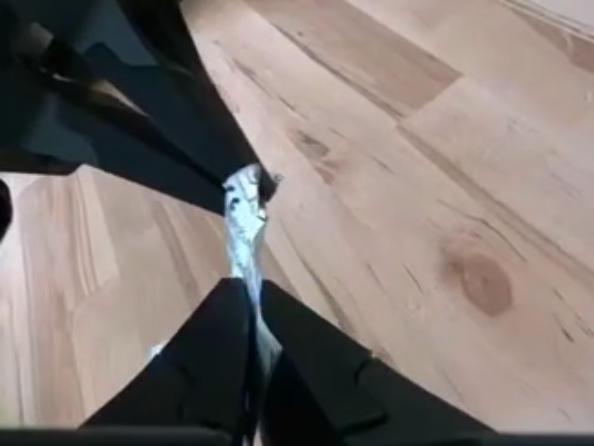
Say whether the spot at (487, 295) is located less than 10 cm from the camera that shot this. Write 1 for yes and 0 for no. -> 0
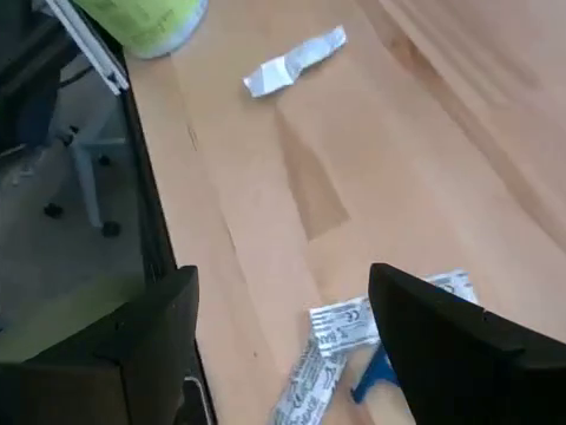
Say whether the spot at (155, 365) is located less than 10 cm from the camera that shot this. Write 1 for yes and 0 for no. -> 1
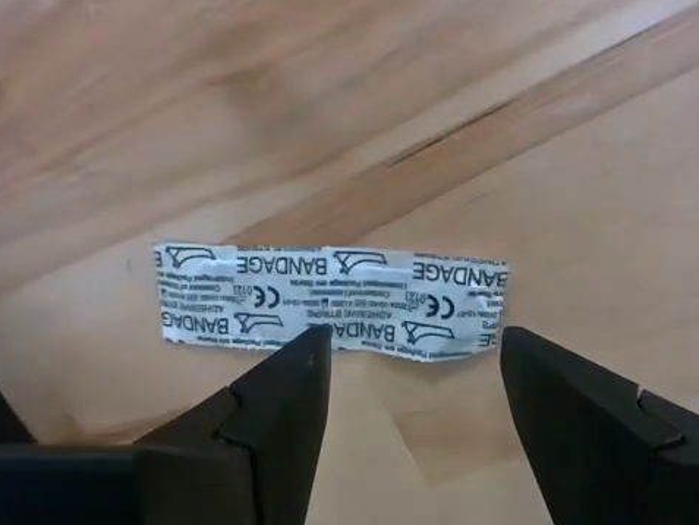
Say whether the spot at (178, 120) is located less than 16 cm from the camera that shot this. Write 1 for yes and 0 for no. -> 1
